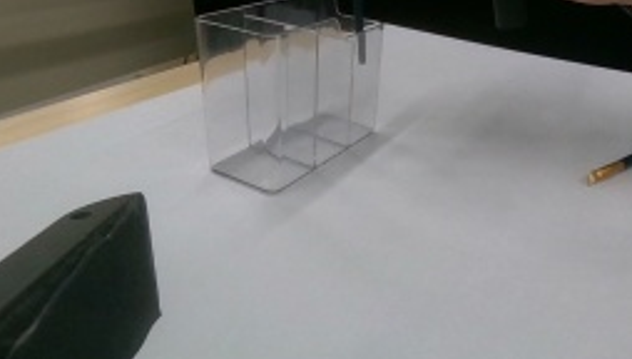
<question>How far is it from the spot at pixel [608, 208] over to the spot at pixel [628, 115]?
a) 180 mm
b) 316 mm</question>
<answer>a</answer>
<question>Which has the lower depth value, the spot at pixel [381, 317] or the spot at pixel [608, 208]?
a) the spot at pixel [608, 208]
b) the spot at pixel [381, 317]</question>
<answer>b</answer>
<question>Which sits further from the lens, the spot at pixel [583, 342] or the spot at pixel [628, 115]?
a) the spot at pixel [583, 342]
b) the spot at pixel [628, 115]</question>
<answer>b</answer>
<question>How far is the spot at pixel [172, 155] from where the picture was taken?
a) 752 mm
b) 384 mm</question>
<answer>b</answer>
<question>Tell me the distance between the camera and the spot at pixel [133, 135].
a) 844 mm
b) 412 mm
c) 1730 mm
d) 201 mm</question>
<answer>b</answer>
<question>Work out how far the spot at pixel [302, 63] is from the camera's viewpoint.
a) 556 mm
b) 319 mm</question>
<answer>b</answer>
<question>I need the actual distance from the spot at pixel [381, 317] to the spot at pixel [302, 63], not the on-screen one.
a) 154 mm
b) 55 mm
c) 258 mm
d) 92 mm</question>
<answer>a</answer>
